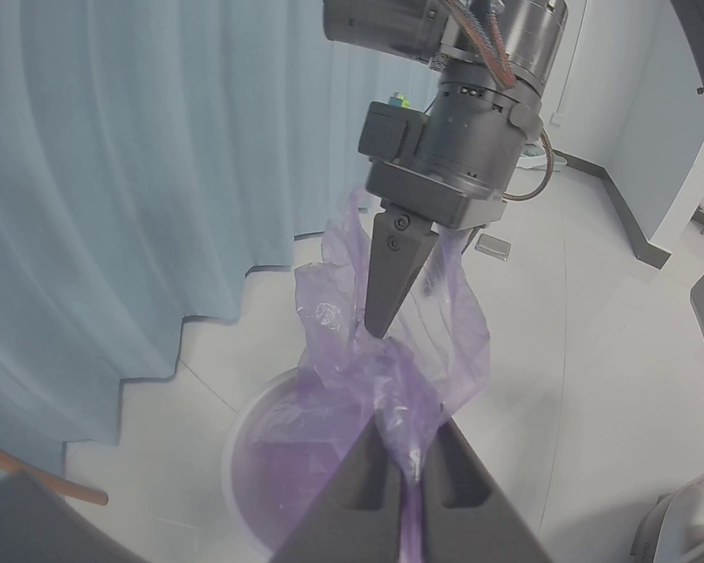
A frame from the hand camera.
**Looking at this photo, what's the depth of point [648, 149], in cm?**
82.6 centimetres

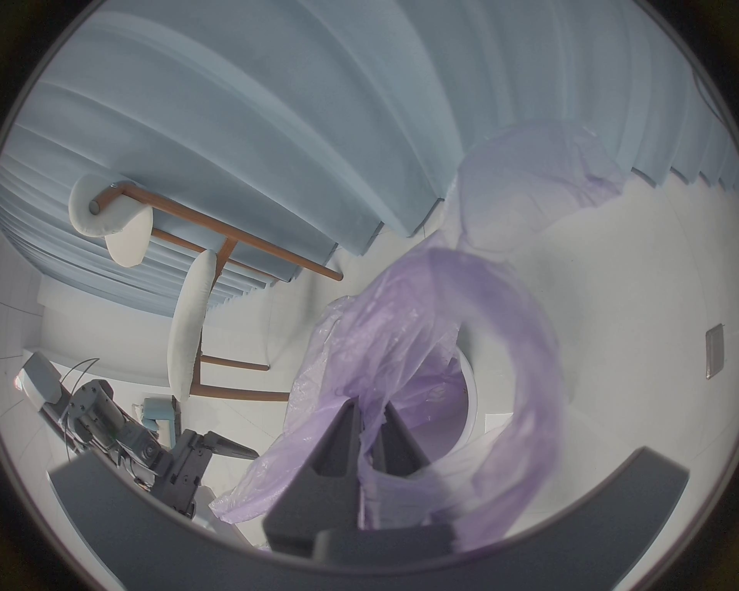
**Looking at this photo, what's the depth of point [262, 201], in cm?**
47.0 centimetres

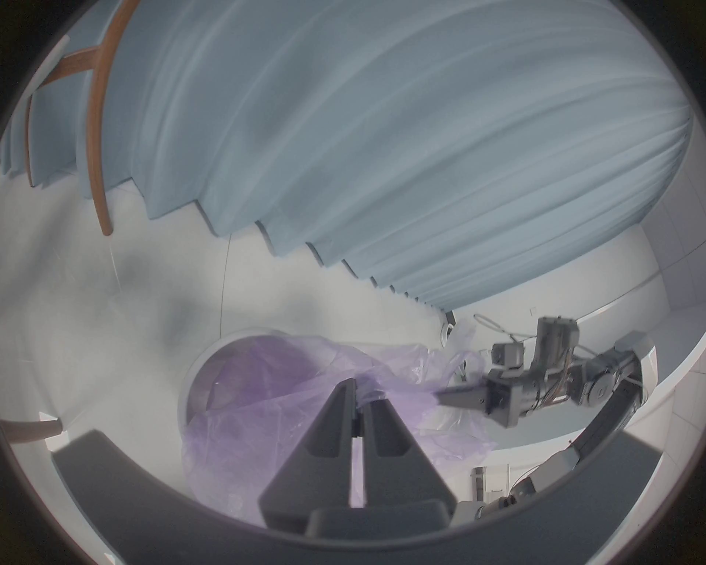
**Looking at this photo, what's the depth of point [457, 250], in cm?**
76.5 centimetres

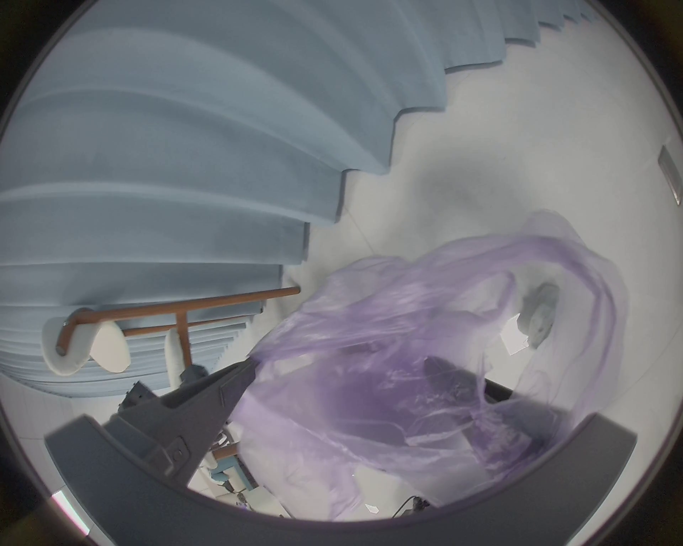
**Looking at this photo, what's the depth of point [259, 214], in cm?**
44.1 centimetres

